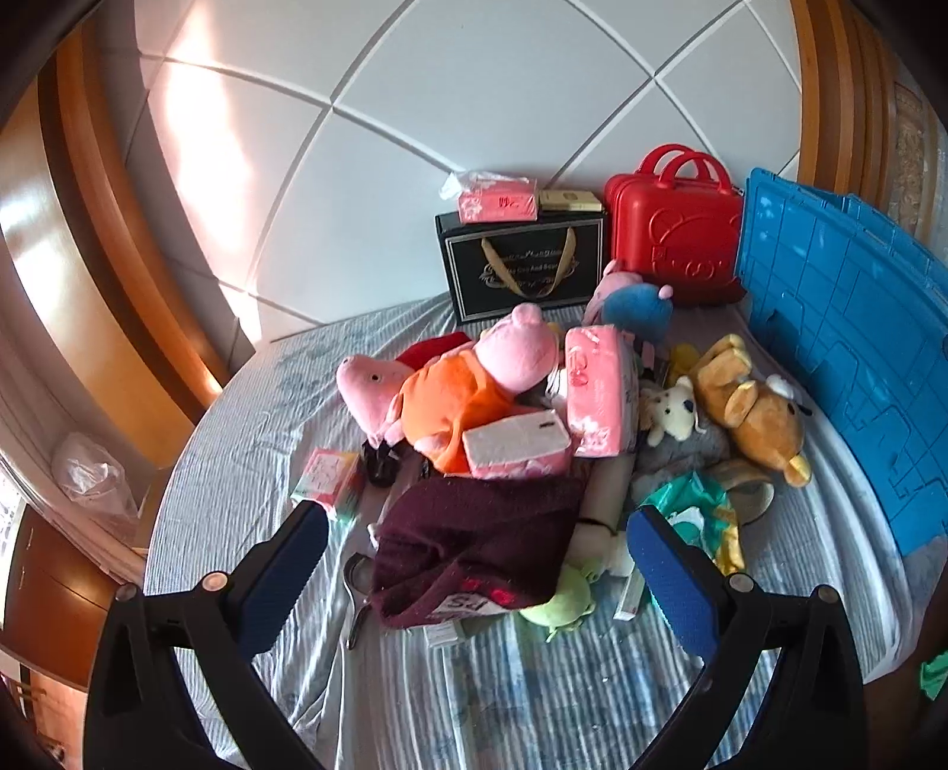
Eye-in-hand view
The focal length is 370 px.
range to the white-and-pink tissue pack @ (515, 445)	32 cm
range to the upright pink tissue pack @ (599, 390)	31 cm
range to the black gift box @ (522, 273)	58 cm
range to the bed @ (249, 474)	49 cm
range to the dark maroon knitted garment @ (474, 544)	30 cm
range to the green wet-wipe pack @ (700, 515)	28 cm
